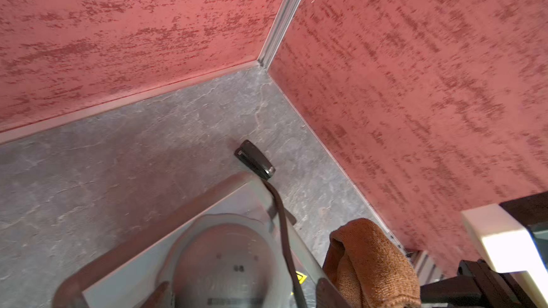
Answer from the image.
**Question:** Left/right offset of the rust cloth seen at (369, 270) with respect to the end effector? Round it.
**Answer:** 10 cm to the right, approximately.

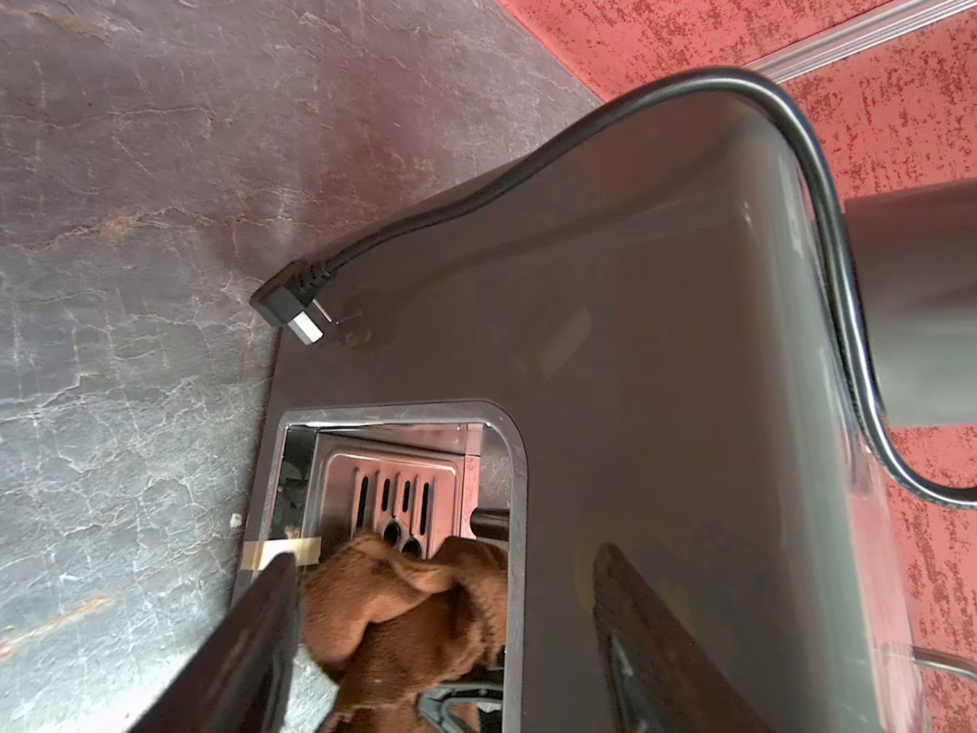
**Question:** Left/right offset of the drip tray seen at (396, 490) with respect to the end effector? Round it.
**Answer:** 3 cm to the left, approximately.

